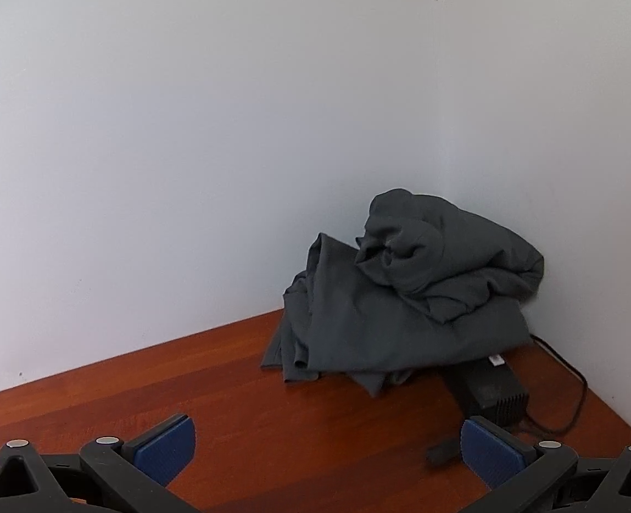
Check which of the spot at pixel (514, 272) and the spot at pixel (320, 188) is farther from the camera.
The spot at pixel (320, 188).
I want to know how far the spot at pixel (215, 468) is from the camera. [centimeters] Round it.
Approx. 40 centimetres.
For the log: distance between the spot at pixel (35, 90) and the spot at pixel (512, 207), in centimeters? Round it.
Approx. 69 centimetres.
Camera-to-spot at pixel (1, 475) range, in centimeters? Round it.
Approx. 5 centimetres.
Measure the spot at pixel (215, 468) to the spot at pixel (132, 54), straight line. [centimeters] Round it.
Approx. 54 centimetres.
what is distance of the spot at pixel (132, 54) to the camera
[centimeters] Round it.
Approx. 46 centimetres.
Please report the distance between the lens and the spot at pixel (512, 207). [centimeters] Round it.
Approx. 53 centimetres.
